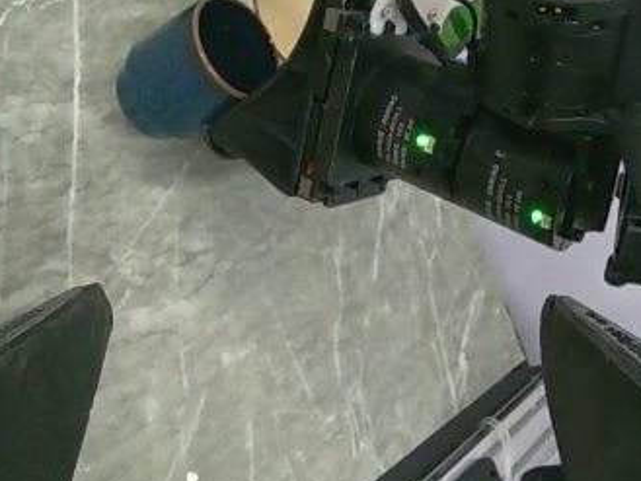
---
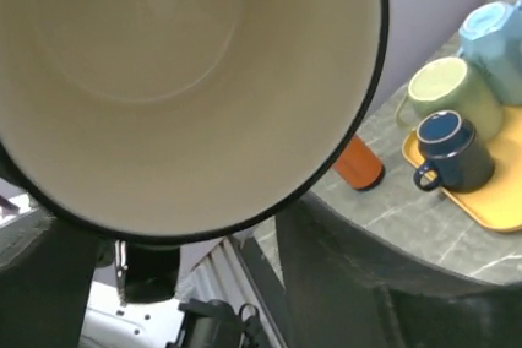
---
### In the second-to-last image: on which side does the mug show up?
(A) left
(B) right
A

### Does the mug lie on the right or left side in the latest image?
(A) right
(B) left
A

